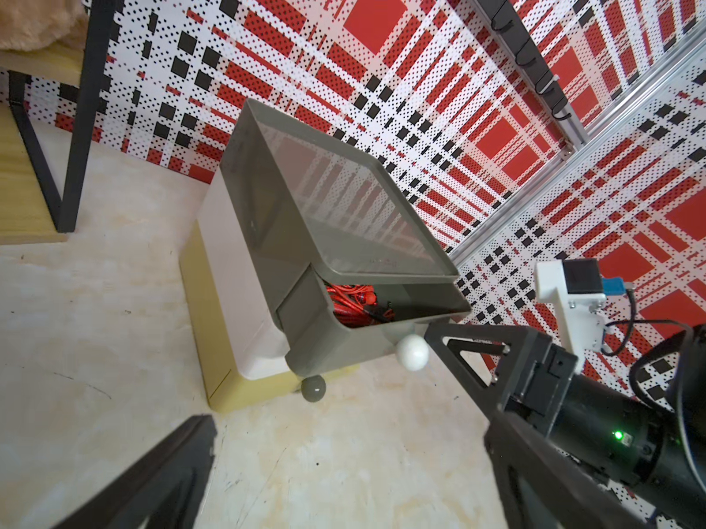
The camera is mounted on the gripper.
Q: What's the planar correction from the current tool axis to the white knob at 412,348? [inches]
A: right: 2.0 / down: 3.1
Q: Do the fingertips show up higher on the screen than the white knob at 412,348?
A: no
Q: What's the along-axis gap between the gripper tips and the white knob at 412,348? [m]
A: 0.124
